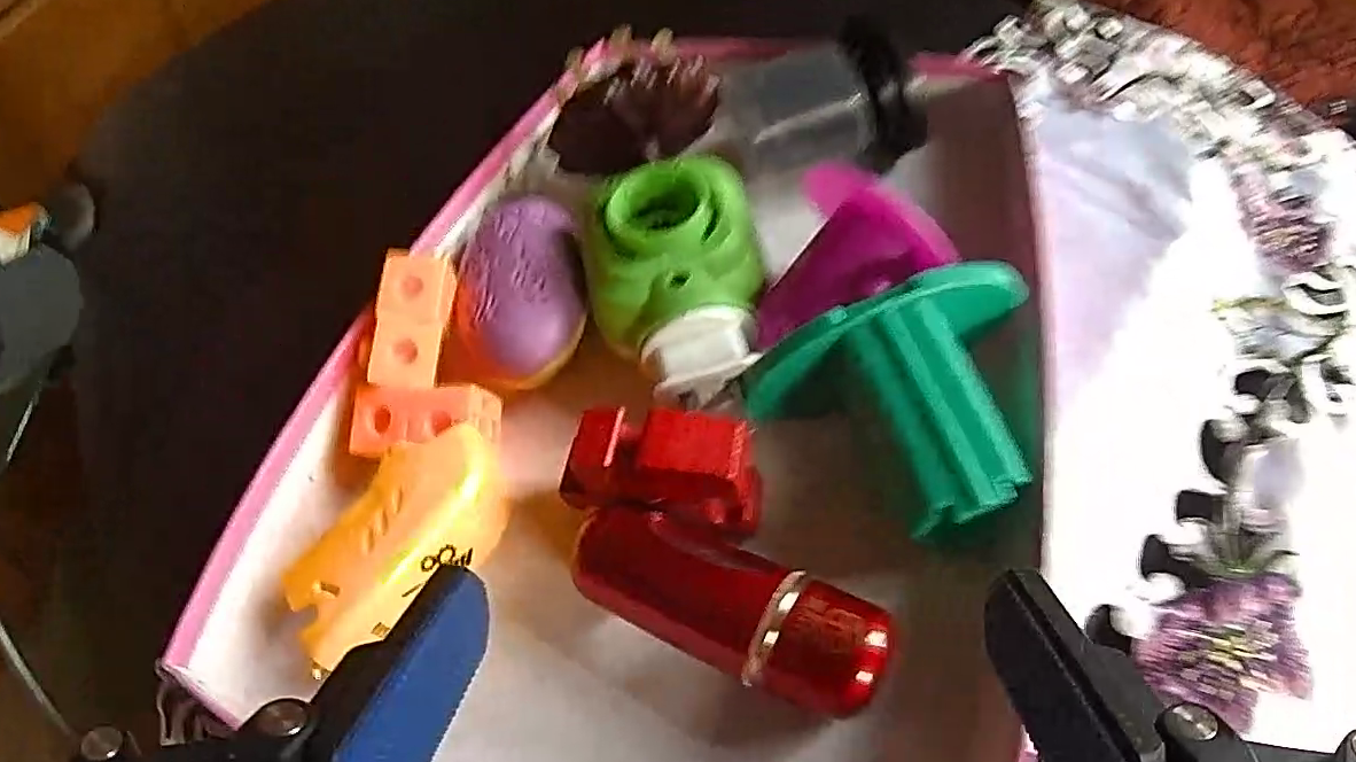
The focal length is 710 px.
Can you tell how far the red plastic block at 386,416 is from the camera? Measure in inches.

approximately 7.0 in

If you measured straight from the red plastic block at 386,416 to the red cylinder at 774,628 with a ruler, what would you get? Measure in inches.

approximately 4.7 in

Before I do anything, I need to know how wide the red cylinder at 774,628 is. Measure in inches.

approximately 1.0 in

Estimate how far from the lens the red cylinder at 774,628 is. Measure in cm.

approximately 12.9 cm

